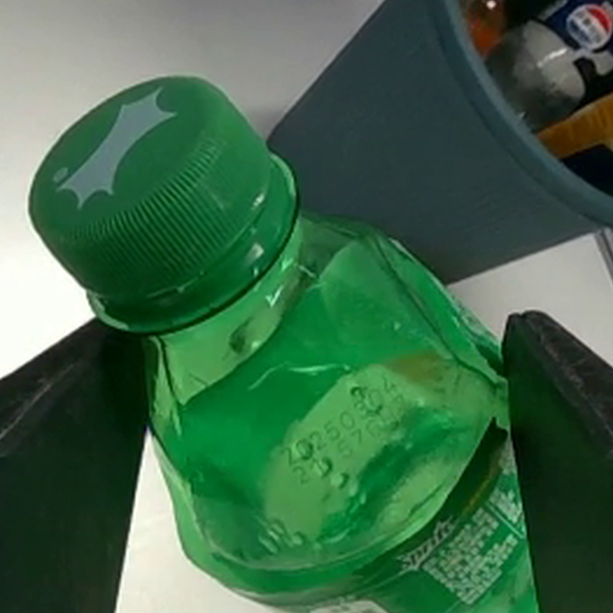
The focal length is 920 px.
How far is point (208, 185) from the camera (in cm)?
11.5
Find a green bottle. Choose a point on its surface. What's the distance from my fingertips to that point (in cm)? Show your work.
Where the fingertips would meet: pixel (329, 327), depth ≈ 14.9 cm
Green bottle: pixel (329, 413), depth ≈ 12.8 cm
Forward = object depth - fingertip depth = 12.8 - 14.9 = -2.1 cm
Right of the fingertips ≈ 0.1 cm
Down from the fingertips ≈ 1.0 cm
Straight-line distance = sqrt(forward^2 + right^2 + down^2) = sqrt((-2.1)^2 + 0.1^2 + 1.0^2) = 2.3 cm
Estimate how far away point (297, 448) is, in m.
0.128
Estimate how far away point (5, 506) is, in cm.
8.2
